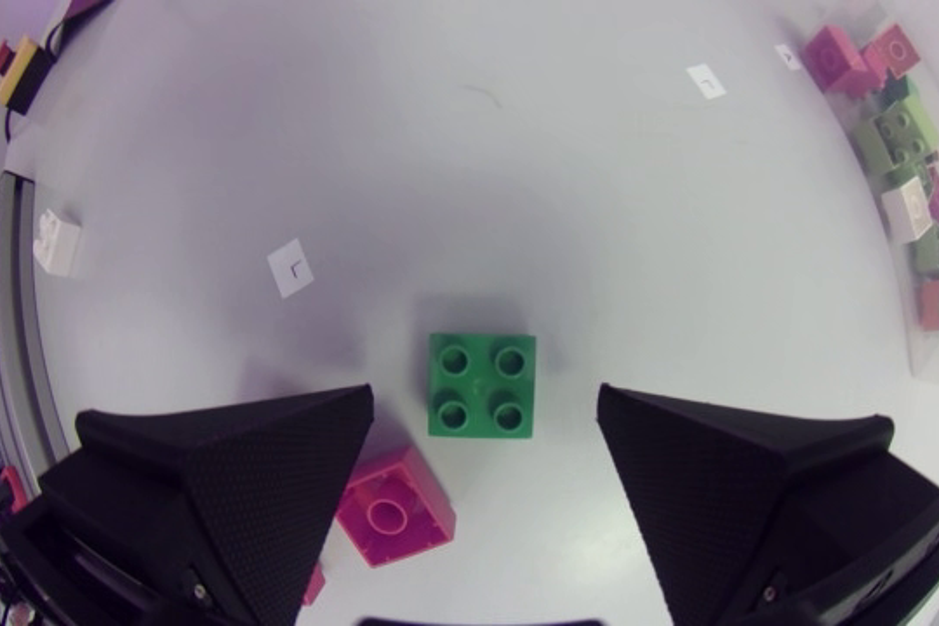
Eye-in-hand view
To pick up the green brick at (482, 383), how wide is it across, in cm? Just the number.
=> 3.1
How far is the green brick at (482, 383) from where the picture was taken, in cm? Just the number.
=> 11.5
